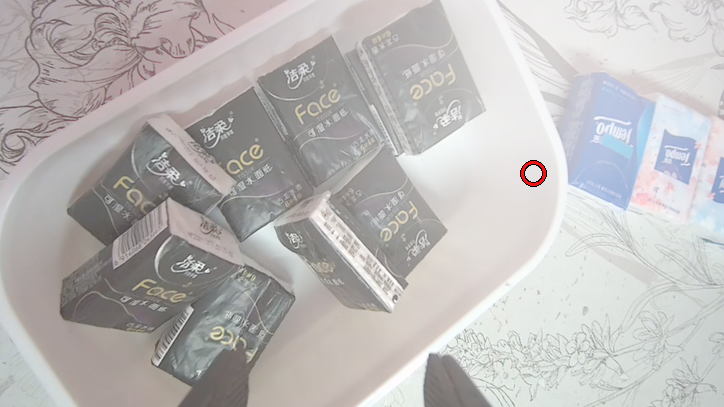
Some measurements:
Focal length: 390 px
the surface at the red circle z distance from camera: 213 mm
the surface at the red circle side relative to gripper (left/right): Right
